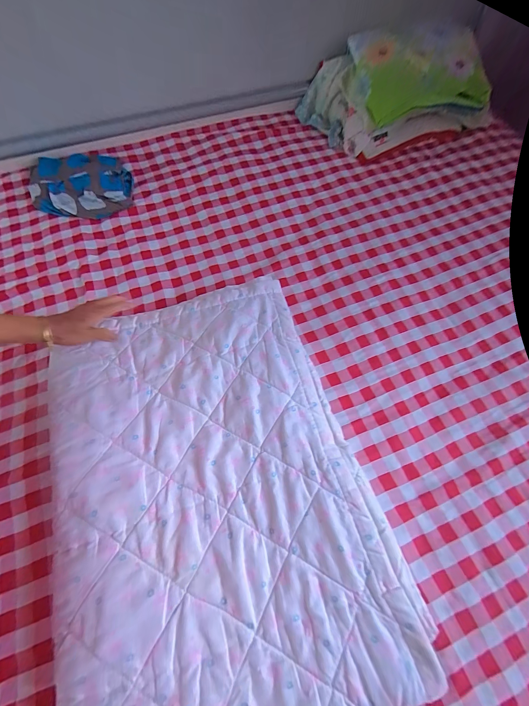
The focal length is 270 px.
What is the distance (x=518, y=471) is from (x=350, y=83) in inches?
41.07

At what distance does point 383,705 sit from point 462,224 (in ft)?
3.068

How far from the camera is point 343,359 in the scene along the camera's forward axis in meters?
0.578

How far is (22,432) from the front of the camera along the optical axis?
0.514 m

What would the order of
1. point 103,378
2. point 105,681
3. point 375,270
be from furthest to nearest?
point 375,270, point 103,378, point 105,681

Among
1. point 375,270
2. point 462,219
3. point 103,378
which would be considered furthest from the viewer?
point 462,219

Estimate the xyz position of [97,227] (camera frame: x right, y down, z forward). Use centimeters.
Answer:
(-43.1, -32.4, 70.4)

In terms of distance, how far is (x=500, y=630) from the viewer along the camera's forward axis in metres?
0.408

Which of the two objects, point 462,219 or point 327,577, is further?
point 462,219

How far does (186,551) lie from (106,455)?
7.11 inches

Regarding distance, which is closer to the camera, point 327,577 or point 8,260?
point 327,577

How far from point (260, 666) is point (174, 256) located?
750 millimetres

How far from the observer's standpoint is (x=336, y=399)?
0.551 metres

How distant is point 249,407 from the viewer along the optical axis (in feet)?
1.479

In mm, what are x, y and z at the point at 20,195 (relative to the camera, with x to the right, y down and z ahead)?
(-657, -423, 734)

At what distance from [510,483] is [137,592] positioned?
0.620 meters

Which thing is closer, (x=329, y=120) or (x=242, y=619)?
(x=242, y=619)

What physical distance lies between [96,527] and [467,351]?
745 mm

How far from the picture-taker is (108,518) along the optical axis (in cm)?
38.0

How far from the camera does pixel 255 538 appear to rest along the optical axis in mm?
388

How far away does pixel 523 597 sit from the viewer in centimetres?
42.6

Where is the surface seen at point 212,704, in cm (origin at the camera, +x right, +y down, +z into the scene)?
(-5.9, 40.1, 31.2)

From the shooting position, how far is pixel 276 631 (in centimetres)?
34.7
